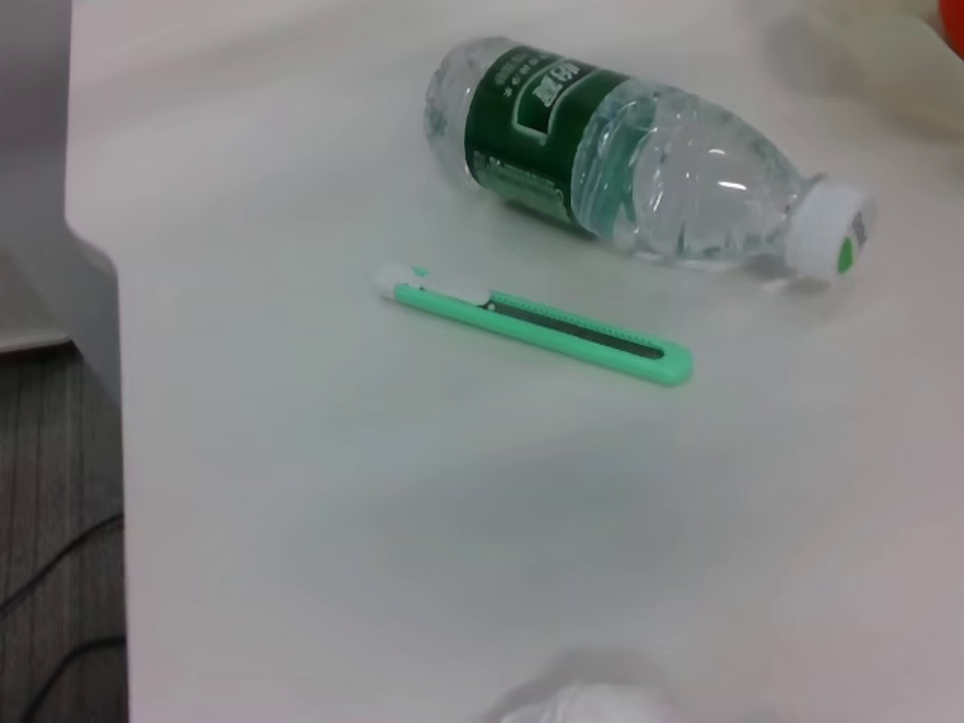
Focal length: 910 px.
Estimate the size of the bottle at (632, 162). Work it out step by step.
True size ≈ 18.2 cm
Edge pixels: (431, 81), (857, 252)
Size in the image = √((857 − 431)² + (252 − 81)²) = 459 px
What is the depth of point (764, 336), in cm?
32.3
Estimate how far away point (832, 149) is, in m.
0.389
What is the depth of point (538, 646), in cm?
25.8
